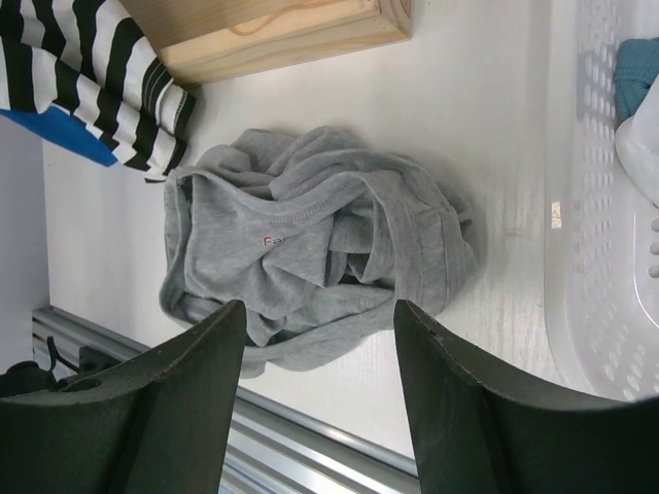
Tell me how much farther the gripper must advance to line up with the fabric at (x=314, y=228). Around 9.9 cm.
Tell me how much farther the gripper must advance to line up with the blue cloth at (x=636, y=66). Around 10.0 cm.
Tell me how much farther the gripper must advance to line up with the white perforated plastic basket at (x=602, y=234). Around 4.8 cm.
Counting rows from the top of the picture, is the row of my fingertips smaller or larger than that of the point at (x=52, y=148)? Larger.
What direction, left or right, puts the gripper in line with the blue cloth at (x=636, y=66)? Right.
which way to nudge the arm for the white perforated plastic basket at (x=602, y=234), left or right Right.
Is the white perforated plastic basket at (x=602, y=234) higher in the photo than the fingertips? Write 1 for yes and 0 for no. 1.
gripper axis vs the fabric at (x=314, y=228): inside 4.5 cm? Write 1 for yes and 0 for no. 0
